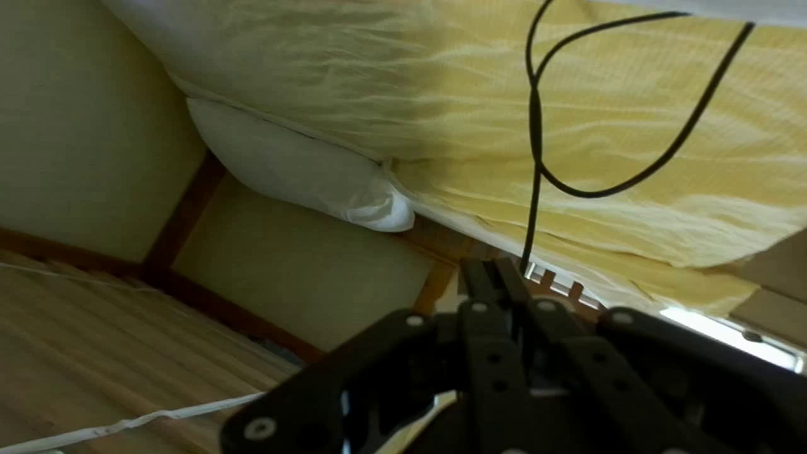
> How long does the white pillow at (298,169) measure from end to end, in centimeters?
64.3 centimeters end to end.
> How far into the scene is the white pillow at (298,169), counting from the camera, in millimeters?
Depth: 1249 millimeters.
